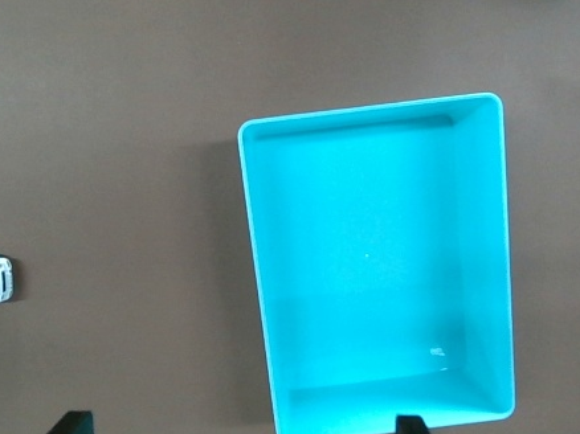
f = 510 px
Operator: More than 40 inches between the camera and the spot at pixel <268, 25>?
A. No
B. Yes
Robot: A
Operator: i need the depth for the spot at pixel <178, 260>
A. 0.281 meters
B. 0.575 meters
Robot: B
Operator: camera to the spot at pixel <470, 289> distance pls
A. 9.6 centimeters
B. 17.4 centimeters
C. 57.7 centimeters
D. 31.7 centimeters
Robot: C
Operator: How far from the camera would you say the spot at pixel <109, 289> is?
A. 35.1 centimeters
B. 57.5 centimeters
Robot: B
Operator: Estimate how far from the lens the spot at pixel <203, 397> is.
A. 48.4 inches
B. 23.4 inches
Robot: B
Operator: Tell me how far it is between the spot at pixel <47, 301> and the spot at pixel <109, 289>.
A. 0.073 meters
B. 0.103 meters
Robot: A
